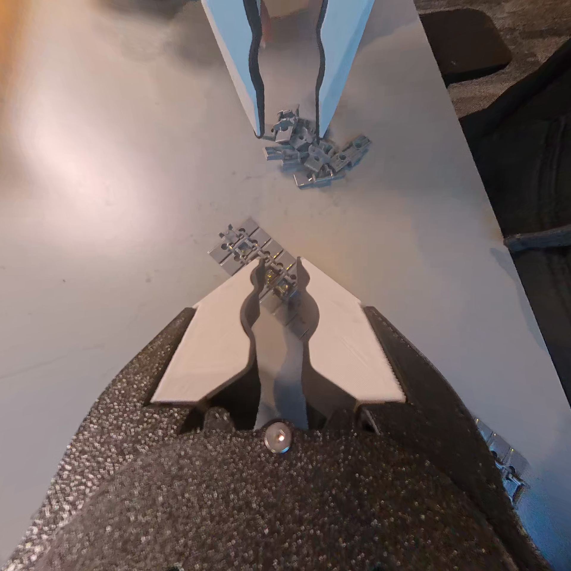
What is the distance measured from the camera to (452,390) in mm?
66

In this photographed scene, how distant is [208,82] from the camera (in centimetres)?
19.6

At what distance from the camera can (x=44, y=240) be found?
0.162 meters

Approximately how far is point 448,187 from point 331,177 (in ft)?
0.299

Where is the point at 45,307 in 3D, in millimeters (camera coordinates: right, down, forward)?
(-152, 14, 152)

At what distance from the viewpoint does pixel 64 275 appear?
0.157 m

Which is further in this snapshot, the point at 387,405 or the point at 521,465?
the point at 521,465

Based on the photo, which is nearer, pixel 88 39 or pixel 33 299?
pixel 33 299

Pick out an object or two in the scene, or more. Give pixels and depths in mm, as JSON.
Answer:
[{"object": "desk", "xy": [108, 154], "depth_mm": 178}, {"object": "grey linked track strip", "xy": [247, 247], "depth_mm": 167}]

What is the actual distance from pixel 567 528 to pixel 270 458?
210 mm

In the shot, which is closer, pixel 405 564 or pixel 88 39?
pixel 405 564

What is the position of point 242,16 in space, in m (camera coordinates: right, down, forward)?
(-0.020, -0.129, 0.115)

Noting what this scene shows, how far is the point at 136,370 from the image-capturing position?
71 millimetres

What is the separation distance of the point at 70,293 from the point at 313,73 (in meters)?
0.251

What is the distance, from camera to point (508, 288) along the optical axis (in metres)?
0.166

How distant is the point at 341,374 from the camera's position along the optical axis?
70 mm

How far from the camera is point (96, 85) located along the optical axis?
0.191 m

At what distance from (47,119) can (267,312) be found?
0.735 feet
